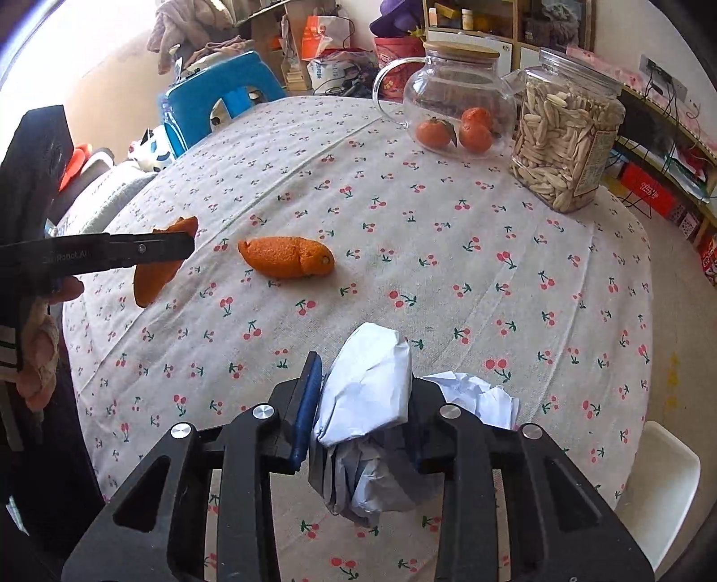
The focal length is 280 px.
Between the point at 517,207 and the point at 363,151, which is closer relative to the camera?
the point at 517,207

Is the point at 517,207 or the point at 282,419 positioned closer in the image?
the point at 282,419

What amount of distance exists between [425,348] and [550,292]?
0.353ft

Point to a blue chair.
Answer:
[219, 101]

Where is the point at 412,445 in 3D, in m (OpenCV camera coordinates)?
(0.016, 0.045, 0.071)

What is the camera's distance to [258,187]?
277 millimetres

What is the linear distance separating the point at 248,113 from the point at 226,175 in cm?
29.6

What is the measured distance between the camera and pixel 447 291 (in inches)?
7.29

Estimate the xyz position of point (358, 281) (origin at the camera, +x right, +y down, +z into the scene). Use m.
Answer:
(0.000, -0.008, 0.200)

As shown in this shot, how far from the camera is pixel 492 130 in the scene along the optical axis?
243 millimetres

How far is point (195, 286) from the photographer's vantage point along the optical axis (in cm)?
21.7

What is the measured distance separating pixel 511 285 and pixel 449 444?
5.86 inches

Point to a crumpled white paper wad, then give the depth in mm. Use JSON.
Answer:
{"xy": [367, 394], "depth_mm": 81}

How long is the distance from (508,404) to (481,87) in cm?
28.6

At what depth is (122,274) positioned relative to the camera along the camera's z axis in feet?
0.821

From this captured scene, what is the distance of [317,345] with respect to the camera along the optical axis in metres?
0.177

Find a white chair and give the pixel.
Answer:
(658, 488)

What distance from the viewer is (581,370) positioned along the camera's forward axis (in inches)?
5.38

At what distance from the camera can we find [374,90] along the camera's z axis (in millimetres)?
238

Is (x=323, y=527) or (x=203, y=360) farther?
(x=203, y=360)
